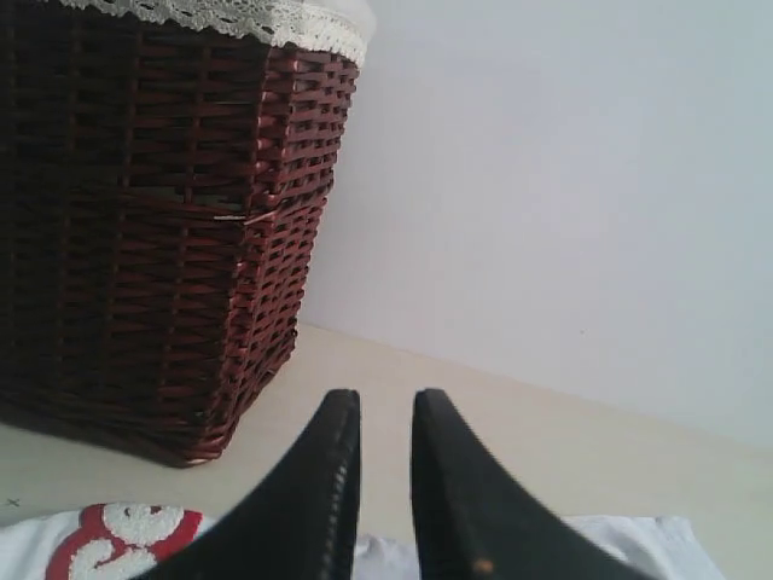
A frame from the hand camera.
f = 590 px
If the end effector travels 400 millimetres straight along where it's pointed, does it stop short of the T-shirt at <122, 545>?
No
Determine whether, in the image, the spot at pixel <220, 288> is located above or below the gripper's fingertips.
Above
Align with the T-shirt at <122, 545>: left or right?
Left
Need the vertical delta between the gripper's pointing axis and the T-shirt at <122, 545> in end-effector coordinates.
Down: 191 millimetres
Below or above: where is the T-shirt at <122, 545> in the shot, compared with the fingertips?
Below
